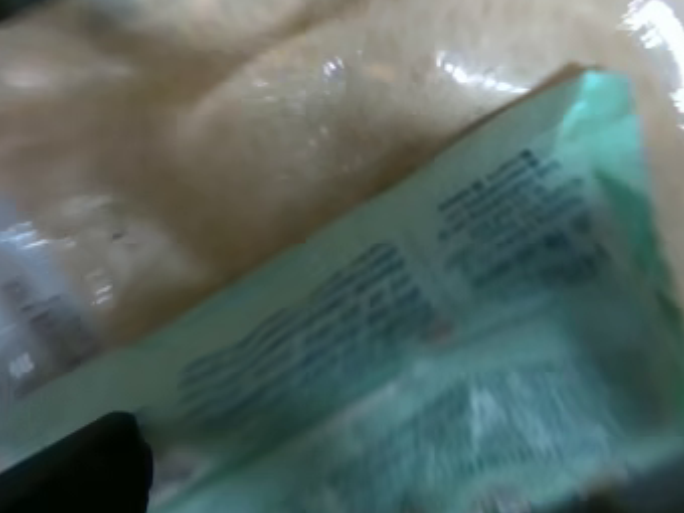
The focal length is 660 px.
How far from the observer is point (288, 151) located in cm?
12.8

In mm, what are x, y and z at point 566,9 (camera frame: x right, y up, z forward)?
(41, 46, 114)

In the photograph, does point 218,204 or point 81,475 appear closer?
point 81,475

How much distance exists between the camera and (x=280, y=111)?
12.5cm

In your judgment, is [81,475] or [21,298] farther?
[21,298]

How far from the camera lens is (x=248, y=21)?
0.12 meters

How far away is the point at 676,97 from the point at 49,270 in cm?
12.4

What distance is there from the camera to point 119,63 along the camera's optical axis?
0.431ft

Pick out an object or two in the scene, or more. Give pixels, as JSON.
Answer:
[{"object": "green printed packet", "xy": [455, 340]}]

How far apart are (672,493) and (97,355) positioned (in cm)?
13.8

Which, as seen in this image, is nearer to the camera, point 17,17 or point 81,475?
point 81,475

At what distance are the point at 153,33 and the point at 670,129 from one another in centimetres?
10.3

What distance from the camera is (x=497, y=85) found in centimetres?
11.7

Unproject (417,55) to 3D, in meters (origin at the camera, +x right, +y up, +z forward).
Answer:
(0.014, 0.037, 0.118)

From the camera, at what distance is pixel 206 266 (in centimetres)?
13.2

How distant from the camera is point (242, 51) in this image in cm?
12.7

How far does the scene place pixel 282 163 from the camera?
0.13 metres

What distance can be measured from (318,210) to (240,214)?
1.5cm
